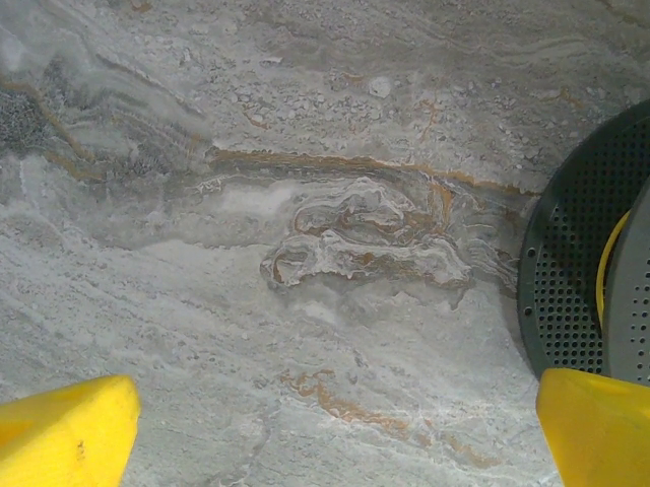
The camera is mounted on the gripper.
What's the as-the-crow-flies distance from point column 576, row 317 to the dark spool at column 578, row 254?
Around 1.3 inches
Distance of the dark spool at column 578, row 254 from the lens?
Around 7.8 inches
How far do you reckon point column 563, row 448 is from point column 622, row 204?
Around 6.3 inches
